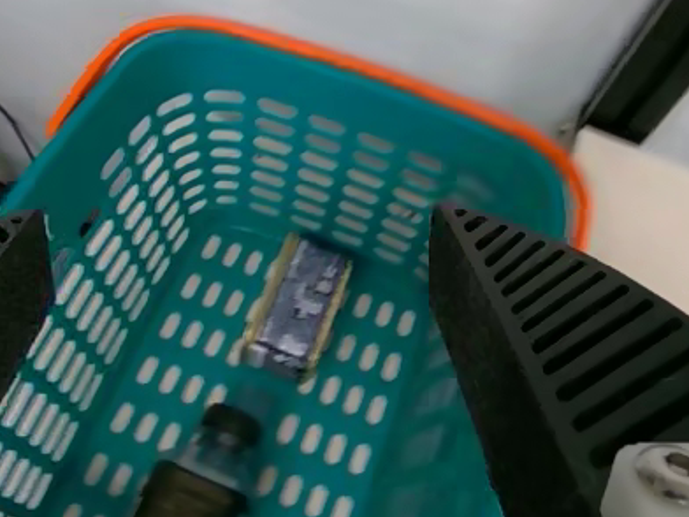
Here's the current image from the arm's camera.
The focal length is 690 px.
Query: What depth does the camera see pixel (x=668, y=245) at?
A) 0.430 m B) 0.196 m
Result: A
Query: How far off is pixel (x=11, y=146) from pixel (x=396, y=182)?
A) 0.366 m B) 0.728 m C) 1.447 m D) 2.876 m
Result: B
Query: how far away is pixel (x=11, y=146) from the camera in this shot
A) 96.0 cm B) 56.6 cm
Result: A
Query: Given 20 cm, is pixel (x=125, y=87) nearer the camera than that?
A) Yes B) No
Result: B
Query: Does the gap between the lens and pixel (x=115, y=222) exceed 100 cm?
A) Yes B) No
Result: B
